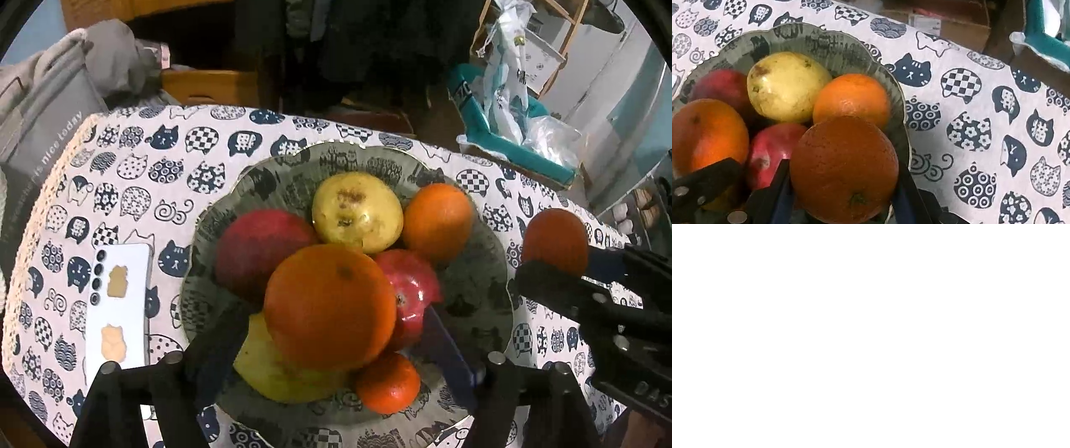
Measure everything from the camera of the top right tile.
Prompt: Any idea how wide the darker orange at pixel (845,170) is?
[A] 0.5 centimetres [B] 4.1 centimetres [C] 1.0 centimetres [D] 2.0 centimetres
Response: B

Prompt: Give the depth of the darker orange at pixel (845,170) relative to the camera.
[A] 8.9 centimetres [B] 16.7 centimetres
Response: A

